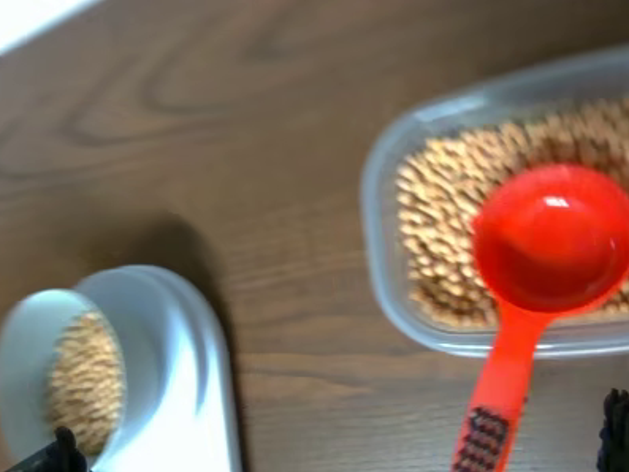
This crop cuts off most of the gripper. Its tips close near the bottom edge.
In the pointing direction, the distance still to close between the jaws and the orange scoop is 137 millimetres.
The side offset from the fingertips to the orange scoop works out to 100 millimetres right.
